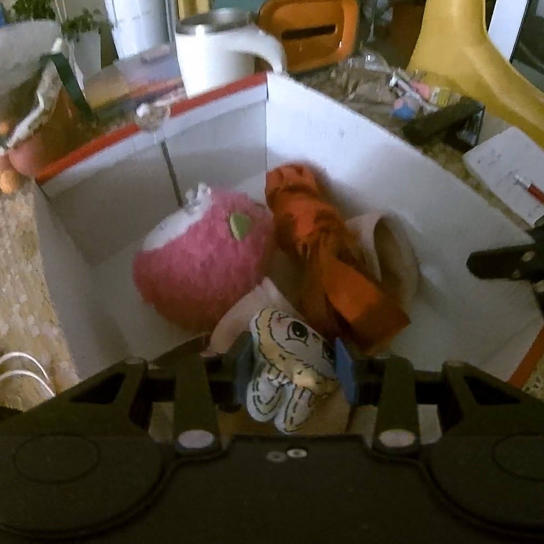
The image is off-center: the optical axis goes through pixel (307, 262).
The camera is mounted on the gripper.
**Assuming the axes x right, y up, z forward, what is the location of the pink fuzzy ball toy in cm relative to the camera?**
(-4.7, 0.3, 17.6)

